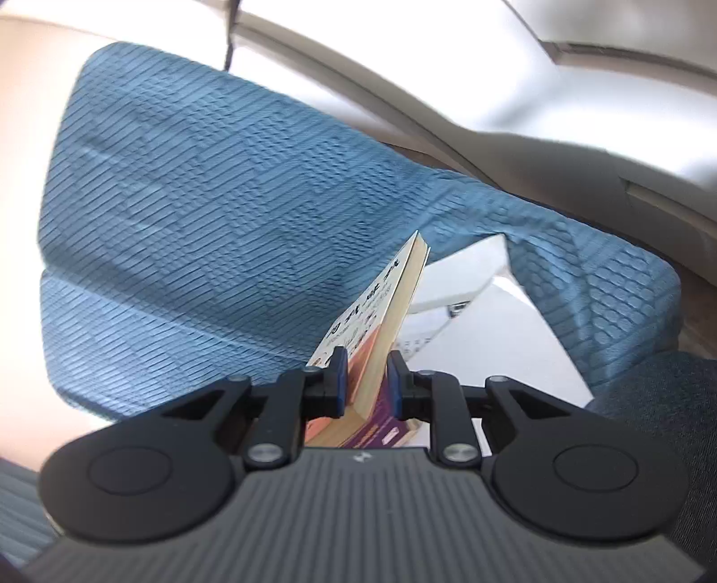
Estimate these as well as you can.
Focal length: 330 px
* **more remote of the spot at pixel column 438, row 547 and the spot at pixel column 173, row 23:** spot at pixel column 173, row 23
* **sensor-to-spot at pixel column 502, row 146 distance (cm):** 43
* **the spot at pixel column 502, row 146 to the spot at pixel column 438, row 547 straight line (cm):** 50
* **distance camera to the spot at pixel column 314, row 313 (cm):** 51
* **distance camera to the spot at pixel column 488, row 214 (cm):** 33
* **distance from camera to the spot at pixel column 98, row 238 (cm):** 35
